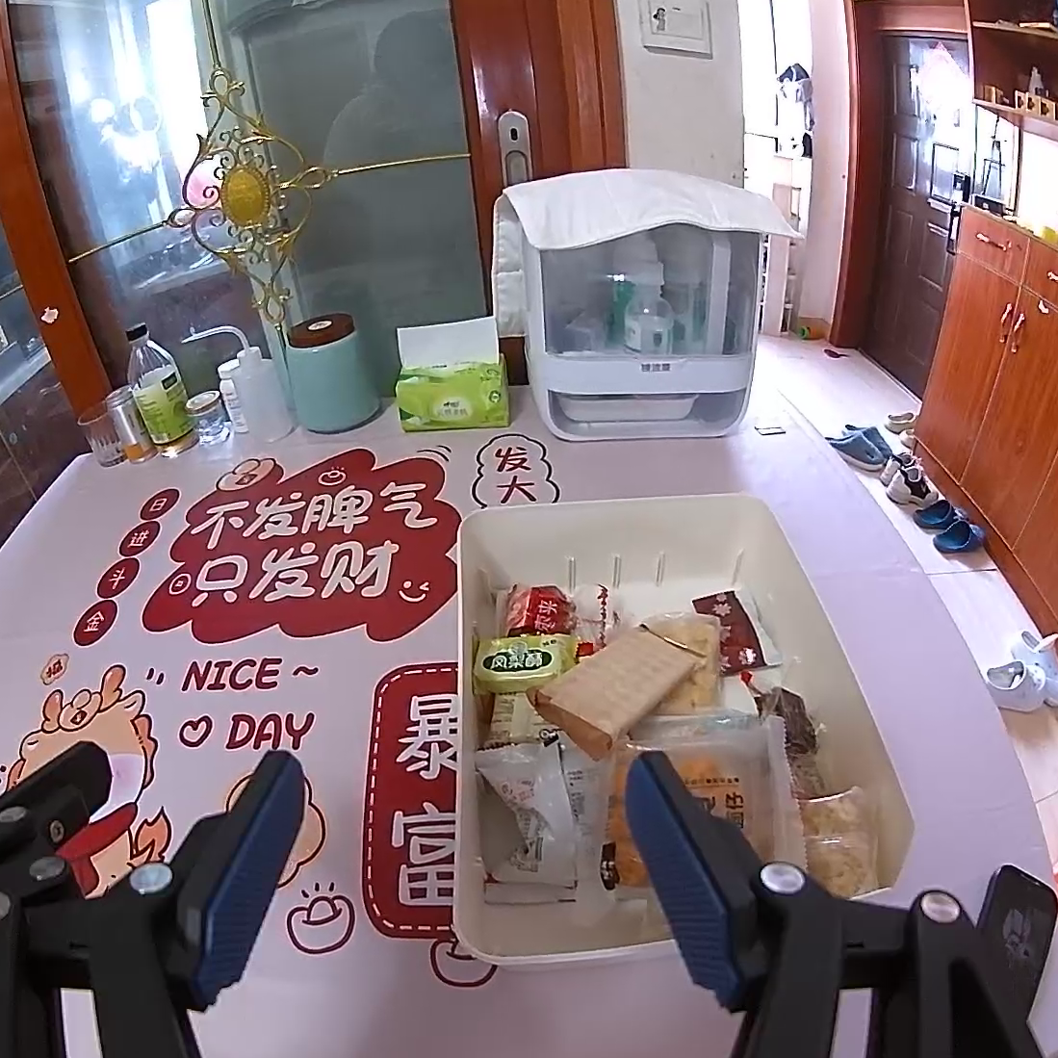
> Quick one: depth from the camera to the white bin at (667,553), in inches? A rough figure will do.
18in
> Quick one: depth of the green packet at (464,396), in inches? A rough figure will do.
26in
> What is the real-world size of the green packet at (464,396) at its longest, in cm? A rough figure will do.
13cm
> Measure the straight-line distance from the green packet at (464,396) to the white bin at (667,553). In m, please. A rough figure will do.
0.33m
